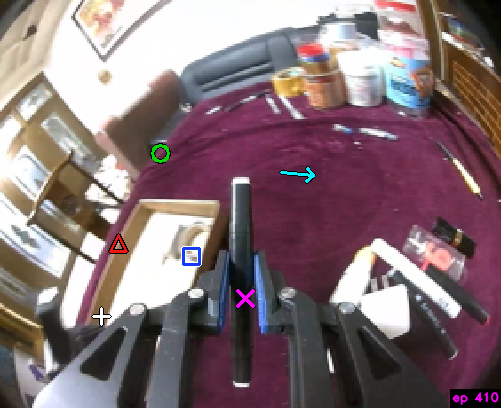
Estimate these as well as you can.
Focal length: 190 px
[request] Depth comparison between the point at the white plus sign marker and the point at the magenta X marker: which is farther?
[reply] That's the point at the white plus sign marker.
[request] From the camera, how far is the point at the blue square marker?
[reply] I'd say 24.6 centimeters.
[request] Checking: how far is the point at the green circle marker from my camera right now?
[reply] Its depth is about 50.7 centimeters.
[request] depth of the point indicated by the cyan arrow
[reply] Depth: 26.9 centimeters.
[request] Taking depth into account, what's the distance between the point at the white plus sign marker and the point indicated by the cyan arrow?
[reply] About 44.7 centimeters apart.
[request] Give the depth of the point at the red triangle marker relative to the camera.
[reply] 30.5 centimeters or so.
